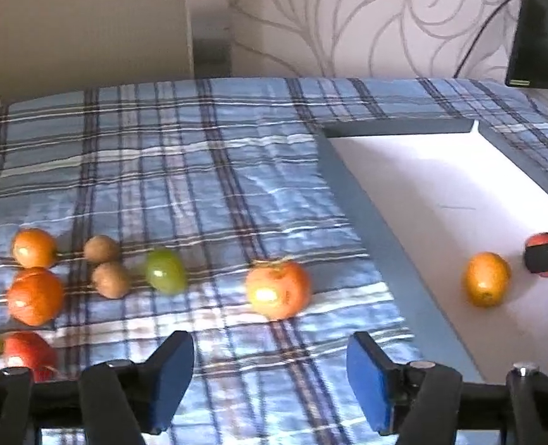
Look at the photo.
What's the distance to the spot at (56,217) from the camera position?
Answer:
37 centimetres
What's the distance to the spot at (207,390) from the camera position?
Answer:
24 centimetres
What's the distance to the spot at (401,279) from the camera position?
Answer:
28 centimetres
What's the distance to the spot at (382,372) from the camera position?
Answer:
11 centimetres
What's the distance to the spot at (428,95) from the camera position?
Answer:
58 centimetres
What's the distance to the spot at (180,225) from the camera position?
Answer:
36 centimetres
